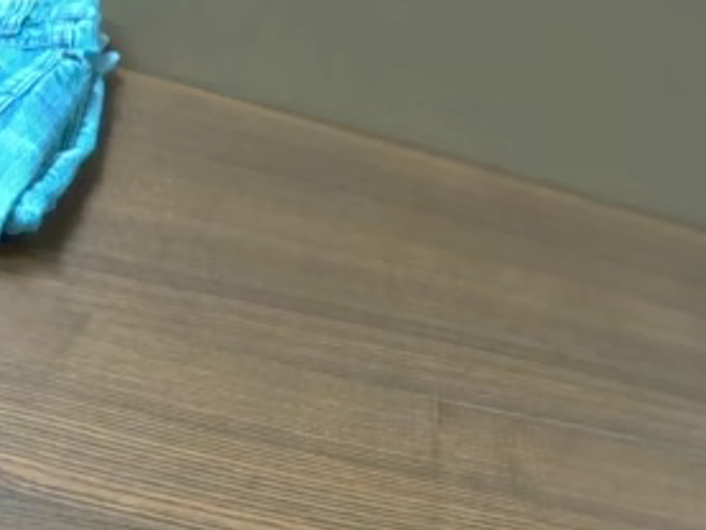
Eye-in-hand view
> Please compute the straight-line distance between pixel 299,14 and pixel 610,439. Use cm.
34.0 centimeters
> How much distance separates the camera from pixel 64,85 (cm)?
46.0 centimeters
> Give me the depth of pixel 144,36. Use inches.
22.5 inches
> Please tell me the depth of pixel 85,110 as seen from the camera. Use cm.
47.7 centimeters
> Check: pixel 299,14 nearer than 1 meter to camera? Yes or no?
yes
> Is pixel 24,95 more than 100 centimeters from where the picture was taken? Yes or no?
no
